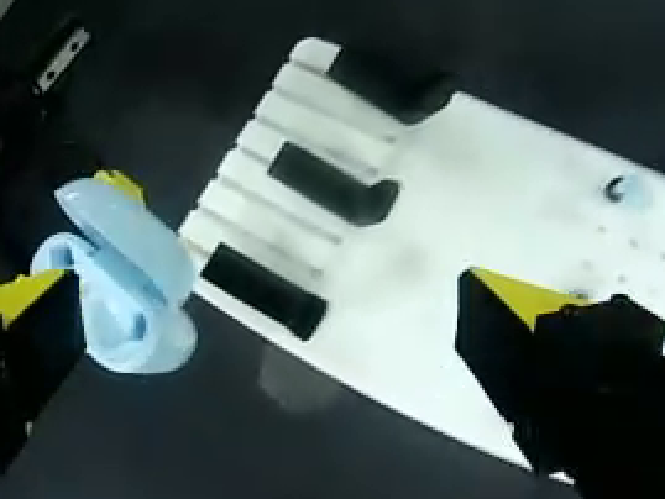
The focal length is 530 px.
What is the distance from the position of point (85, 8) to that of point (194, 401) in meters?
0.291

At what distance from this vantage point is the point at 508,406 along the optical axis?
8.9 cm

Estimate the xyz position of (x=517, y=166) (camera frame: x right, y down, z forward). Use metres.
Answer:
(0.095, -0.038, 0.254)

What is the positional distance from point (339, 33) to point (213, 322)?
18.2 centimetres

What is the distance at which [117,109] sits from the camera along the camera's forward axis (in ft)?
1.006

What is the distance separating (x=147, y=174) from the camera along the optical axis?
29.3 centimetres

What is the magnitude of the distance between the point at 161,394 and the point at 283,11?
0.240 meters

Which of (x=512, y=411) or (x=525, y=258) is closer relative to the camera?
(x=512, y=411)

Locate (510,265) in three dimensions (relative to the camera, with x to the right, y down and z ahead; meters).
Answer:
(0.085, 0.011, 0.245)

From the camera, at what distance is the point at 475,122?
0.860ft

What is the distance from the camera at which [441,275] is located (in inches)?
9.84

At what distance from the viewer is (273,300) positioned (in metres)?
0.237

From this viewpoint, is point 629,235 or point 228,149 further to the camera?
point 228,149

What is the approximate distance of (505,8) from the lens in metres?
0.279

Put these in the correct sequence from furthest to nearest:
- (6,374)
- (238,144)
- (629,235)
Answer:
(238,144) → (629,235) → (6,374)

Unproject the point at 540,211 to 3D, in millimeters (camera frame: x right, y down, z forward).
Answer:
(103, -14, 248)

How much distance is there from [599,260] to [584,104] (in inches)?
3.45

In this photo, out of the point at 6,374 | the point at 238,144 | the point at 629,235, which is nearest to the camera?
the point at 6,374

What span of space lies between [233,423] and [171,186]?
5.41 inches

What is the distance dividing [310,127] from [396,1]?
0.101 meters

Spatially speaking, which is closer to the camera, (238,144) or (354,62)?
(354,62)

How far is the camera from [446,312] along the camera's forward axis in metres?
0.246

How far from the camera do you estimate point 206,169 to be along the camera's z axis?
0.945 ft
